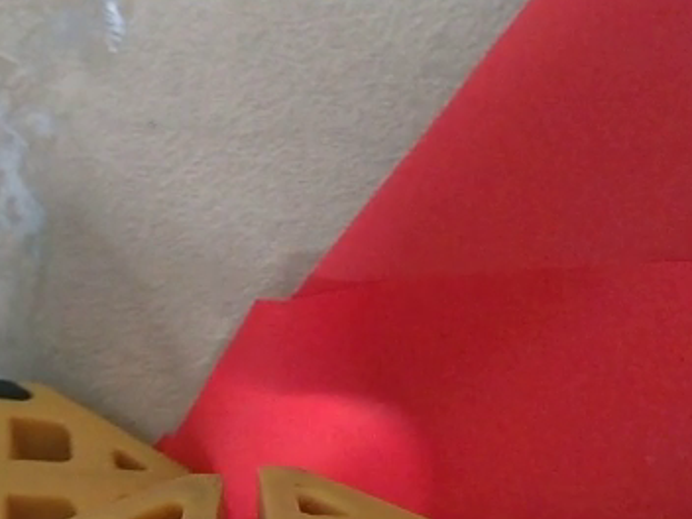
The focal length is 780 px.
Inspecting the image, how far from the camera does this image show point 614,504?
8.9 centimetres

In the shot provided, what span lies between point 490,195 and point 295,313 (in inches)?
1.28

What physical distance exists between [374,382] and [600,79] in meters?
0.046

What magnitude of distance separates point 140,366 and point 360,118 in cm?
6.1

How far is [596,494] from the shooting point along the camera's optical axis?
0.090 meters

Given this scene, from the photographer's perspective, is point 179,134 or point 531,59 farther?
point 179,134

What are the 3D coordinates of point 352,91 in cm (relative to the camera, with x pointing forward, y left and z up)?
(9.5, -0.1, 2.1)

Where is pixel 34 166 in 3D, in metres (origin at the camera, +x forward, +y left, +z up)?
(0.127, 0.053, 0.016)

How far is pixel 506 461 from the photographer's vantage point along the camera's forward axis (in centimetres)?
9.5

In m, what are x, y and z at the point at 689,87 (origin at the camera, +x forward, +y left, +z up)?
(0.077, -0.032, 0.016)

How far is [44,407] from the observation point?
12.7cm

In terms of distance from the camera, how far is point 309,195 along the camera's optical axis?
103mm

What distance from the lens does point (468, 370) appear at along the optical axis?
9.5 centimetres

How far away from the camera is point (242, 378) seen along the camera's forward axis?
0.377 feet

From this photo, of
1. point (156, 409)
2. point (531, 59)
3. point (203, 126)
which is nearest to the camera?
point (531, 59)

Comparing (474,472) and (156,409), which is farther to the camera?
(156,409)

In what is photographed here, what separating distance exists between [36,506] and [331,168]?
6.3 cm

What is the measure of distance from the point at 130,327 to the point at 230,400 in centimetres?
2.3

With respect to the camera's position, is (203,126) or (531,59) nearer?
(531,59)

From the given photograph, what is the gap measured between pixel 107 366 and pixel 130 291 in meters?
0.017

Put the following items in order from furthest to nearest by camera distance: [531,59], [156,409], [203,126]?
[156,409]
[203,126]
[531,59]

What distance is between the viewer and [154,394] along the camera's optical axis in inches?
5.09

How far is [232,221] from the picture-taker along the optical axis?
0.110m
